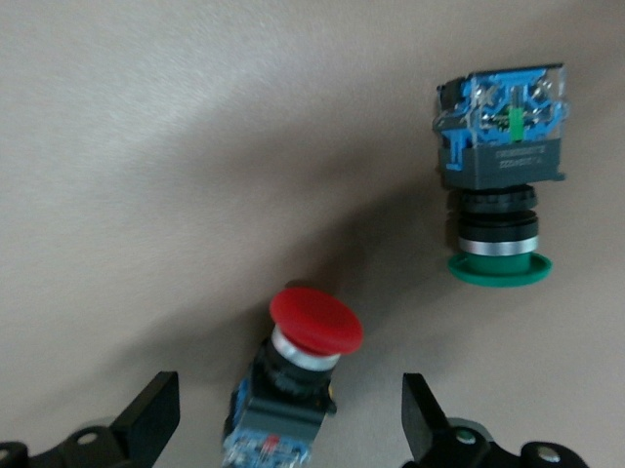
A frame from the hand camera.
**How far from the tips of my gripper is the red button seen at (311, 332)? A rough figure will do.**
Around 3 centimetres, I'd say.

